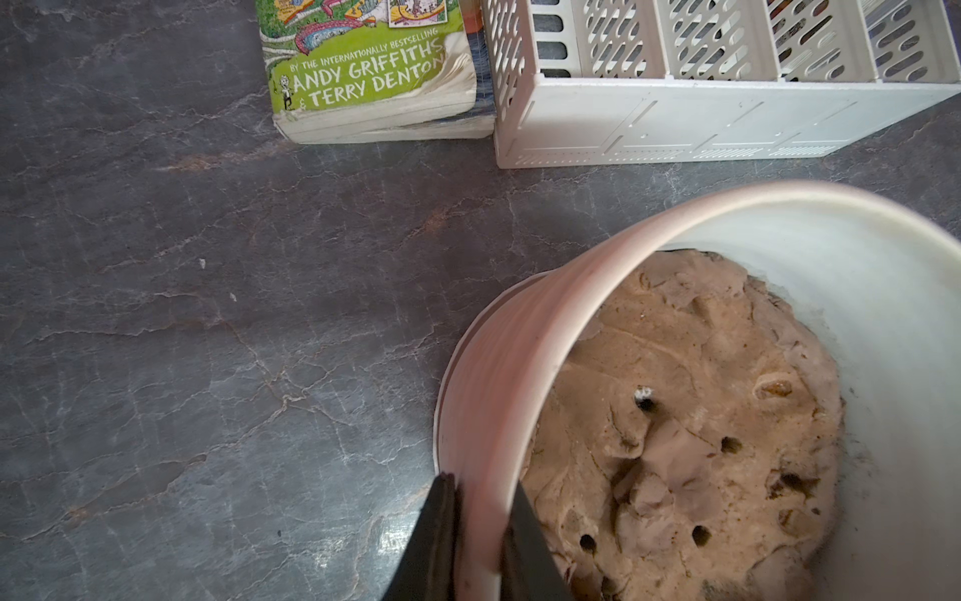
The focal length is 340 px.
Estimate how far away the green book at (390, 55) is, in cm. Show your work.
Actual size ≈ 12.7 cm
Edges: (268, 73), (468, 45)
Size in the image = √((468 - 268)² + (73 - 45)²) = 202 px
Distance = focal length · actual size / size in the image = 340 · 12.7 / 202 = 21.4 cm
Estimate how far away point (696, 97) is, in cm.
20.9
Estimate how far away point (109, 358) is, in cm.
20.9
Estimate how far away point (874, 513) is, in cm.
13.1
